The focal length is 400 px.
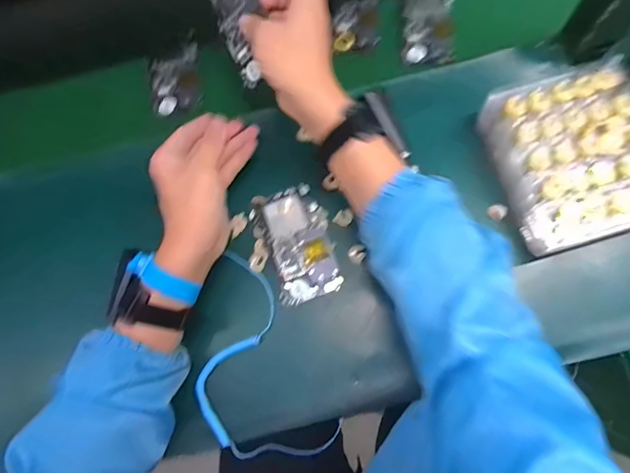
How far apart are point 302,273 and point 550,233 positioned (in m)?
0.25

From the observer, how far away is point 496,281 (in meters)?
0.30

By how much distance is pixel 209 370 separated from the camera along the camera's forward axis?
41.8 centimetres

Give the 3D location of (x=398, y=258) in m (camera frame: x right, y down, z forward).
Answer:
(0.069, 0.018, 0.329)

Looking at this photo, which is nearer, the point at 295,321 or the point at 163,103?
the point at 295,321

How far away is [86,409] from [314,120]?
309mm

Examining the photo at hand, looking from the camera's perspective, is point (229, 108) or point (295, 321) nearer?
point (295, 321)

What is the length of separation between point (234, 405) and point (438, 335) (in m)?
0.23

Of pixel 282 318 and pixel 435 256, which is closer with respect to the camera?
pixel 435 256

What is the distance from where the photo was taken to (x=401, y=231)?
325mm

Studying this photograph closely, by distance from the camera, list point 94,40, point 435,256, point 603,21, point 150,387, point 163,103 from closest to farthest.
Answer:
point 435,256, point 150,387, point 603,21, point 163,103, point 94,40

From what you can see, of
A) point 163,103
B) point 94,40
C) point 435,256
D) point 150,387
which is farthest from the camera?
point 94,40

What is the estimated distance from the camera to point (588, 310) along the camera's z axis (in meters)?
0.41

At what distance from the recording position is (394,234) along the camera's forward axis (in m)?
0.33

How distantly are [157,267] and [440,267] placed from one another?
0.26 m

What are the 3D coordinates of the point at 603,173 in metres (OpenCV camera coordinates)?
(0.279, -0.061, 0.381)

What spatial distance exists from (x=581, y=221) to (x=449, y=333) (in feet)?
0.64

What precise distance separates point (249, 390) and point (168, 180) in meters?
0.22

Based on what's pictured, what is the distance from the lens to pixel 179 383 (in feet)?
1.27

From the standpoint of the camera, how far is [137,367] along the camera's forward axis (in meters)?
0.35

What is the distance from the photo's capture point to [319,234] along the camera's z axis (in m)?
0.45

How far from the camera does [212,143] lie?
14.92 inches

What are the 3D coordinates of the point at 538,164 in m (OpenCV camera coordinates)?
(0.220, -0.071, 0.388)
